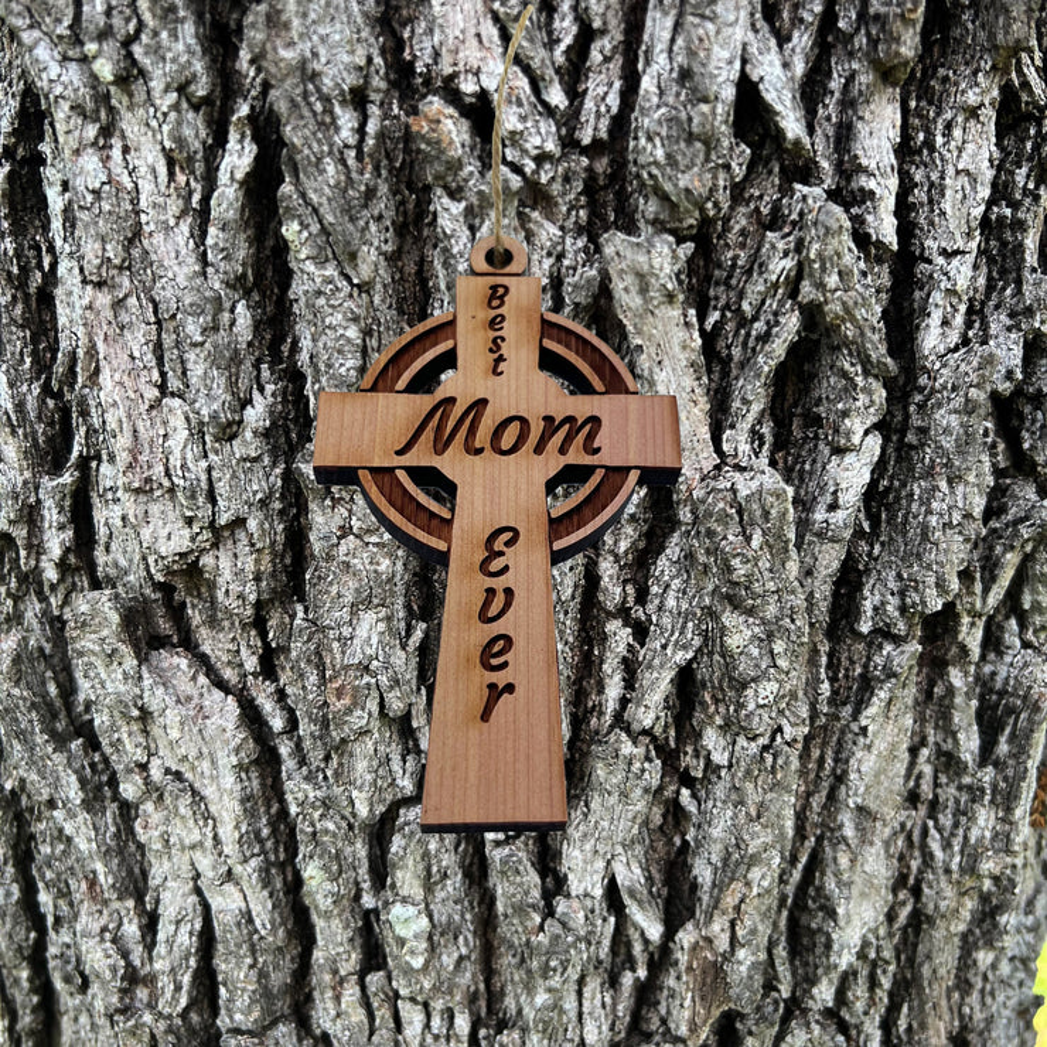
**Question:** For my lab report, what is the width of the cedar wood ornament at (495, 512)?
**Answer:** 6.2 cm

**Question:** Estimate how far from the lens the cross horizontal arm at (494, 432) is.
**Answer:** 20.0 cm

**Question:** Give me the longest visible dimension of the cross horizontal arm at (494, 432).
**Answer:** 6.4 cm

